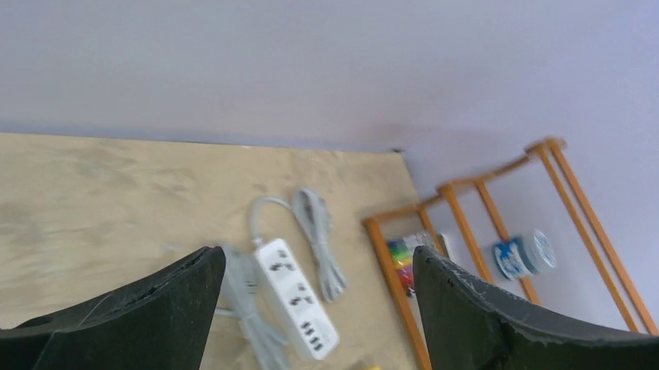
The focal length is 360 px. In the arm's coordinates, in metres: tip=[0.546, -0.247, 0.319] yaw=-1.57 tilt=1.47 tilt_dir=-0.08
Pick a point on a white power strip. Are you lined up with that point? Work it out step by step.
White power strip: pixel (314, 337)
Going straight down, the gripper lands at: (131, 357)
Error right in the image ≈ 0.194 m
Error up in the image ≈ 0.043 m
Image right, in the arm's axes = (cos(yaw), sin(yaw)) = (cos(-1.57), sin(-1.57)) = (0.001, -1.000)
Image up, in the arm's axes = (-sin(yaw), cos(yaw)) = (1.000, 0.001)
Move = error right · image right + error up · image up = 0.194 · (0.001, -1.000) + 0.043 · (1.000, 0.001) = (0.043, -0.194) m
Target = tip + move = (0.546, -0.247) + (0.043, -0.194) = (0.589, -0.441) m
Distance to move = √(0.043² + (-0.194)²) = 0.199 m
Lined up (within 0.02 m)? 0.199 ≥ 0.02, so no
